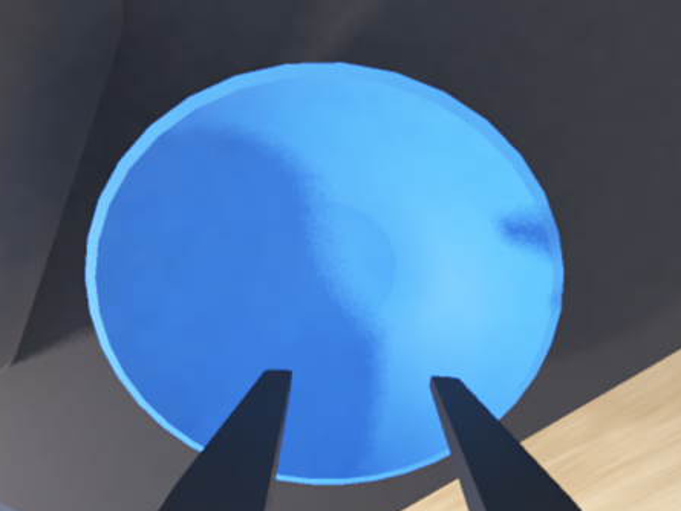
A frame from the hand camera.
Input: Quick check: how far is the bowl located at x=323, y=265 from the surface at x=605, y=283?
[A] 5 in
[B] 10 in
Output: [A]
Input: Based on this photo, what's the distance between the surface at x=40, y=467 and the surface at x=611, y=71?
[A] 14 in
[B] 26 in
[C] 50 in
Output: [A]
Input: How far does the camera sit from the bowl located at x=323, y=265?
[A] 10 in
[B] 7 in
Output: [B]
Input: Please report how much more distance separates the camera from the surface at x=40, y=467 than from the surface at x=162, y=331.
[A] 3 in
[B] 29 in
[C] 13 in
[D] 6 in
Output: [A]
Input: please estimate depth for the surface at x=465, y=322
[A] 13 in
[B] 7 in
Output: [B]
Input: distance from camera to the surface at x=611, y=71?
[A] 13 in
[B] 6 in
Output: [B]
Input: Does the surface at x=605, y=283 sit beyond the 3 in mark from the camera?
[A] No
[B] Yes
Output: [B]
